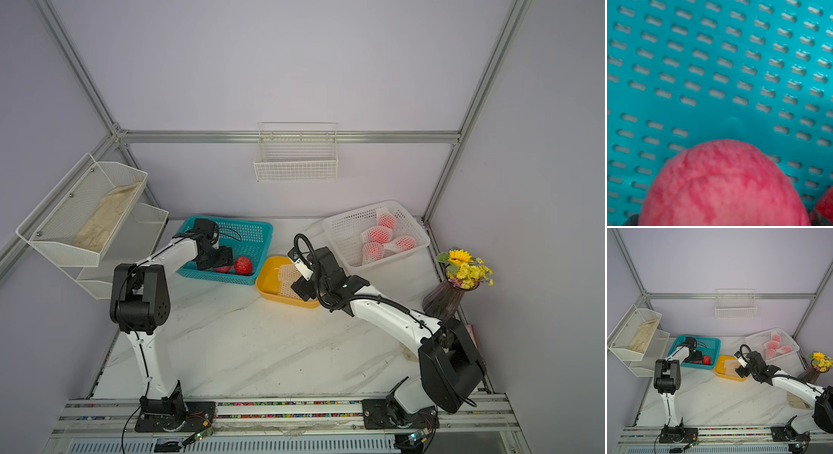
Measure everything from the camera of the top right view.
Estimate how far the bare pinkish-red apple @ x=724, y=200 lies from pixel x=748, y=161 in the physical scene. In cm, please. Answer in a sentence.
The straight-line distance between pixel x=748, y=161 and the bare pinkish-red apple @ x=724, y=200 is 1.5 centimeters.

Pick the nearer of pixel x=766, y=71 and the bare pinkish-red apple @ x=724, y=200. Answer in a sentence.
Pixel x=766, y=71 and the bare pinkish-red apple @ x=724, y=200 differ in depth, and the closer of them is the bare pinkish-red apple @ x=724, y=200.

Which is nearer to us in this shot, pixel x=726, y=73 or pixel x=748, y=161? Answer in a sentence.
Comparing pixel x=726, y=73 with pixel x=748, y=161, the nearer to the camera is pixel x=748, y=161.

